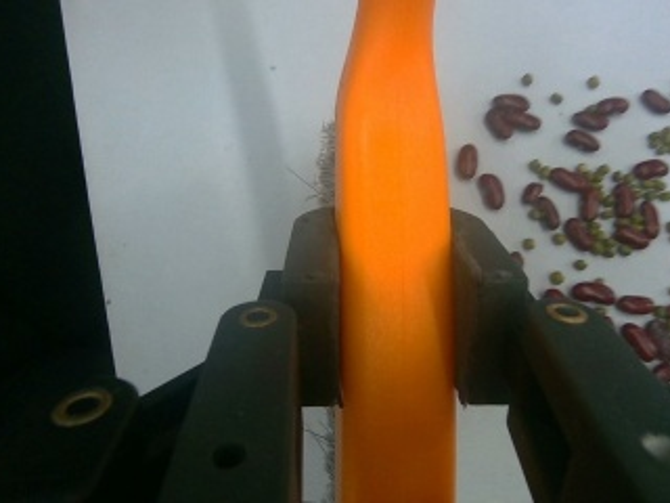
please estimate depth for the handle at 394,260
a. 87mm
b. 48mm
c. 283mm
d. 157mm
a
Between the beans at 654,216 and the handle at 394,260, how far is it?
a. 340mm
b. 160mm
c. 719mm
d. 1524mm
b
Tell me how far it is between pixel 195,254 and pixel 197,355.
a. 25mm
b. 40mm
b
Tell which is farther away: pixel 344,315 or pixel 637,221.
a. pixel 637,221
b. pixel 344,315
a
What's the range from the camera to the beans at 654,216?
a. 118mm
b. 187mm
b
